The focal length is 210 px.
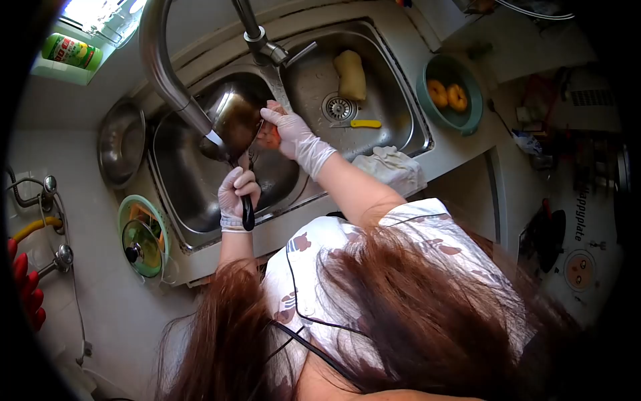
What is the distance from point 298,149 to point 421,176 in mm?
326

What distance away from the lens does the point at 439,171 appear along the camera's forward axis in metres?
0.488

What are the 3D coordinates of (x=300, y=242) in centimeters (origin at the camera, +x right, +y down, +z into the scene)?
(-2.4, 6.9, 30.7)

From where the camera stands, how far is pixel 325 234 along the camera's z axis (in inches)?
11.65

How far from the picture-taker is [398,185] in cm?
48.4

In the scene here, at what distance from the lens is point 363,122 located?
621 mm

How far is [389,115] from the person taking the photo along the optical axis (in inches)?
23.61

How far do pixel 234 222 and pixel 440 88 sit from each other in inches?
23.34

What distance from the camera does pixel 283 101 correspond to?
1.519 ft

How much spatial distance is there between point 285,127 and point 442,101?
0.408 metres

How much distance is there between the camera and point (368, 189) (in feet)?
1.066

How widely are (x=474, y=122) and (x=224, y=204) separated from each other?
627 millimetres

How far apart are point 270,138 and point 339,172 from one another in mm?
153

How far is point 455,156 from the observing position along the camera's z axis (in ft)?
1.561

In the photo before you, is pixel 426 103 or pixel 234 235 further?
pixel 426 103

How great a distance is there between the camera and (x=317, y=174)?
35.9 centimetres

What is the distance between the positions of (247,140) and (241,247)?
0.655 ft

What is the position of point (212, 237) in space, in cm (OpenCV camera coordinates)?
(-29.5, 11.6, 52.5)

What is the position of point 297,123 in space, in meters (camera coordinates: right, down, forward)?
(-0.034, -0.129, 0.348)
